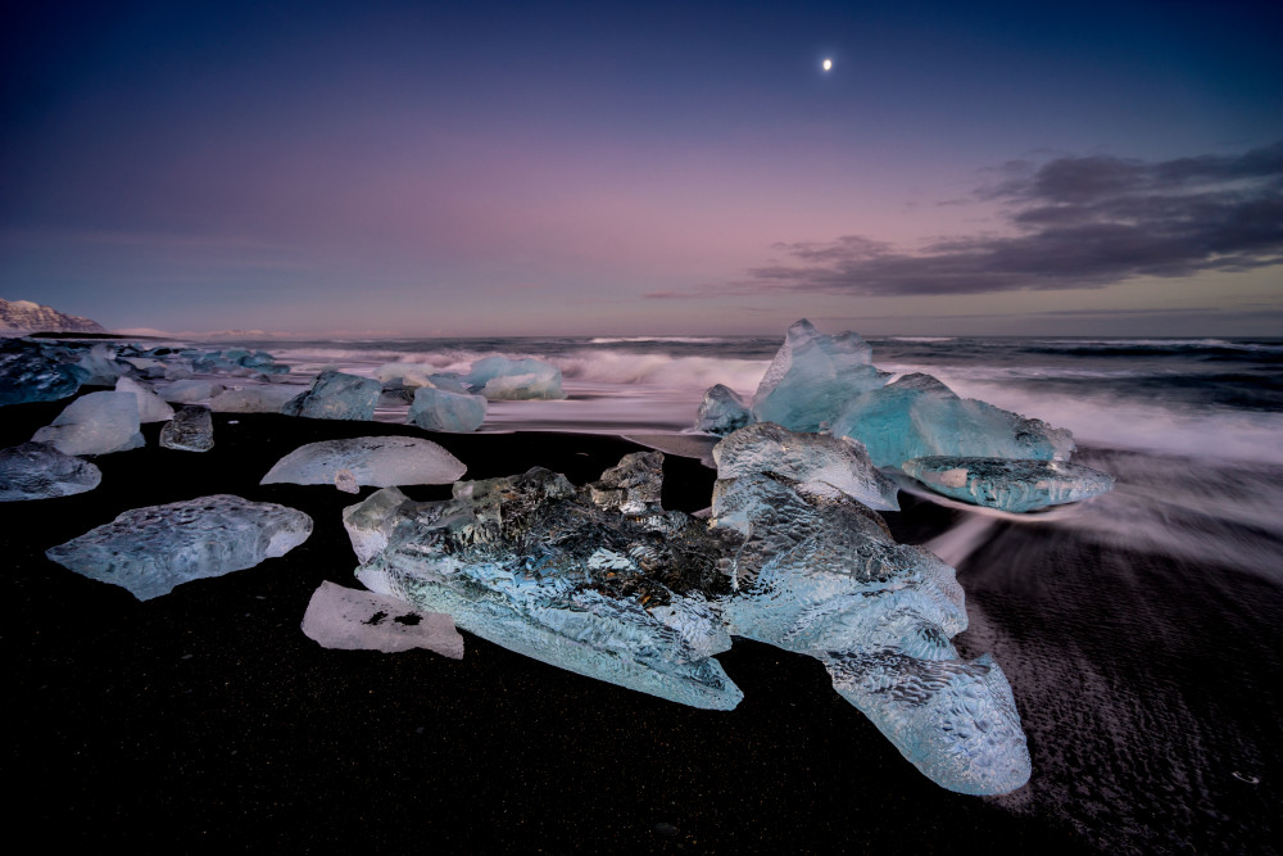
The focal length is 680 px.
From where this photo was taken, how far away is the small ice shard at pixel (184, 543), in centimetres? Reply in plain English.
Relative to the camera, the small ice shard at pixel (184, 543) sits at a depth of 177.9 centimetres.
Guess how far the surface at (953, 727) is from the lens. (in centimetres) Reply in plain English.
The distance between the lens and the surface at (953, 727) is 130.3 centimetres.
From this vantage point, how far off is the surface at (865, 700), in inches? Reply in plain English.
The z-distance from the camera to the surface at (865, 700) is 56.0 inches.
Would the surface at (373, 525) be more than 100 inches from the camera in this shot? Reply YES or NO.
NO
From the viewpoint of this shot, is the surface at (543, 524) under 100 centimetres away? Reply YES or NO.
NO
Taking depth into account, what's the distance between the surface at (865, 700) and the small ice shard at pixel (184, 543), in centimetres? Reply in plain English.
The 3D distance between the surface at (865, 700) and the small ice shard at pixel (184, 543) comes to 173.0 centimetres.
